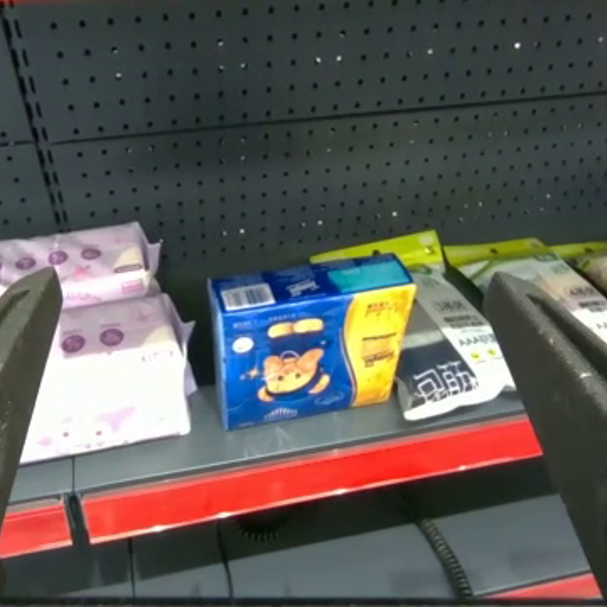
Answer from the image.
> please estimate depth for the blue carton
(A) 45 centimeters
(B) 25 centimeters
A
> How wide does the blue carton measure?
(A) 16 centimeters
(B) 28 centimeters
A
